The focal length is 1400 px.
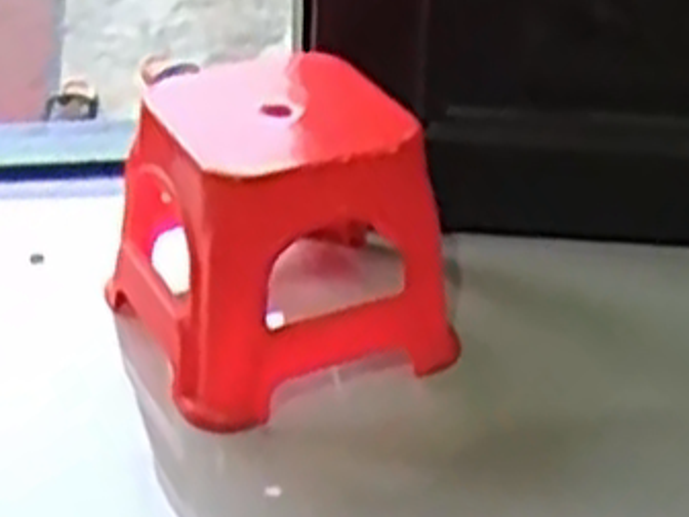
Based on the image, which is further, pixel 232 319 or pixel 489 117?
pixel 489 117

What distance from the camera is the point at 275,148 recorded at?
1.413m

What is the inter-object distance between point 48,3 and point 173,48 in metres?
0.225

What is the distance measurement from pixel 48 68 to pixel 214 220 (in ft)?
3.709

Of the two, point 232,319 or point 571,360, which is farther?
point 571,360

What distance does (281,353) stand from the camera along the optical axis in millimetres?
1462

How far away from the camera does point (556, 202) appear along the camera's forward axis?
1.725 m

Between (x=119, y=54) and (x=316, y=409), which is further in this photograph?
(x=119, y=54)

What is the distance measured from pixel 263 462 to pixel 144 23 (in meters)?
1.138

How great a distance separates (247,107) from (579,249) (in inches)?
18.93

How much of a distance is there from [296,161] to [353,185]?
0.065 metres

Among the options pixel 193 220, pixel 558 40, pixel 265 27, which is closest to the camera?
pixel 193 220

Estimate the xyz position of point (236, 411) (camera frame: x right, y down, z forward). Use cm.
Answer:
(-11.4, 16.1, 148.4)

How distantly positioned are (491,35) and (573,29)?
0.355 ft

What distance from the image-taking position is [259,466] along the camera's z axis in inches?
60.78

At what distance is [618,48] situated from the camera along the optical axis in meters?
1.686

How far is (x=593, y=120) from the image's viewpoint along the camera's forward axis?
1675 mm

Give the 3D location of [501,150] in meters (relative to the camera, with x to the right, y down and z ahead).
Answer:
(0.189, -0.130, 1.696)

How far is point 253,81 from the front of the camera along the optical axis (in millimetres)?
1525

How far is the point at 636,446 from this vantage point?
1468mm

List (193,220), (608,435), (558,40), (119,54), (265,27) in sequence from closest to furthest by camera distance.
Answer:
1. (193,220)
2. (608,435)
3. (558,40)
4. (119,54)
5. (265,27)

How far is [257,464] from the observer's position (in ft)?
5.048

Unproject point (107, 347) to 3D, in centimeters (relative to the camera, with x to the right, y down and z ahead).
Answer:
(-31.4, 11.8, 185.6)
